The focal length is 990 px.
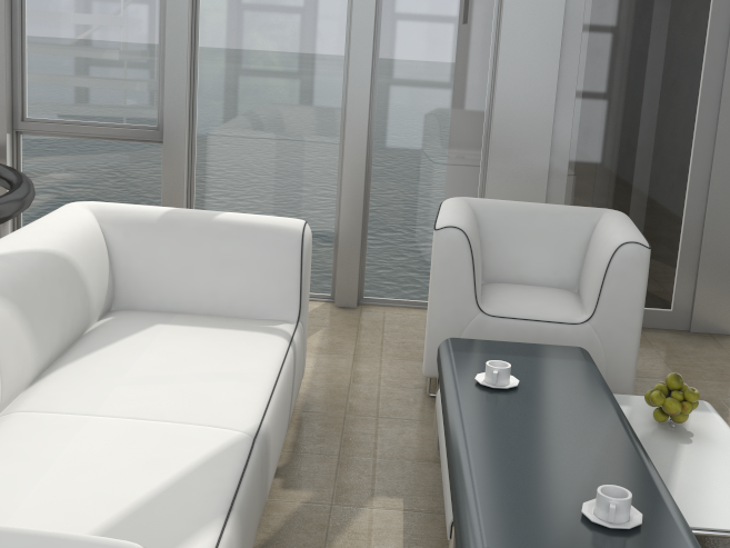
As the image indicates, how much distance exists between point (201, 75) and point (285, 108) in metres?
0.45

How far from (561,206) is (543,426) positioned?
1.79 m

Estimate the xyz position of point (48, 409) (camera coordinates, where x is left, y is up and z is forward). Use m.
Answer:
(0.83, -0.36, 2.61)

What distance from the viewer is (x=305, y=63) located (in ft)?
16.2

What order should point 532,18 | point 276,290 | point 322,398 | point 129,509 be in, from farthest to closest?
point 532,18, point 322,398, point 276,290, point 129,509

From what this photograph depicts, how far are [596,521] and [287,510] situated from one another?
110 cm

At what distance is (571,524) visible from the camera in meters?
2.17

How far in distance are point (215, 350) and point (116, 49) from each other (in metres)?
2.41

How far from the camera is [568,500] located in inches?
89.7

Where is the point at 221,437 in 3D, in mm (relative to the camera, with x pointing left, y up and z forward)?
(364, -414, 2522)

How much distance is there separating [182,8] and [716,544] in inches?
133

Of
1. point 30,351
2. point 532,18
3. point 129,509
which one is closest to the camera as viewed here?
point 129,509

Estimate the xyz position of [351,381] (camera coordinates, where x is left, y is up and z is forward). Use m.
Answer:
(0.05, -0.44, 4.06)

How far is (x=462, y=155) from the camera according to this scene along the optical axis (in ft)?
16.4

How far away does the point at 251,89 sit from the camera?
497cm

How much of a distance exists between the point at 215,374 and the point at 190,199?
7.64 feet

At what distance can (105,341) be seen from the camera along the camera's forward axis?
316cm

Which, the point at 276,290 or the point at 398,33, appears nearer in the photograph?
the point at 276,290

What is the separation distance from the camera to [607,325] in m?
3.76

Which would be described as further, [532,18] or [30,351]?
[532,18]

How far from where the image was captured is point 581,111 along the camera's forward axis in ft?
15.9

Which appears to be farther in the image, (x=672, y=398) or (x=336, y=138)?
(x=336, y=138)

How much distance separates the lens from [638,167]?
491cm
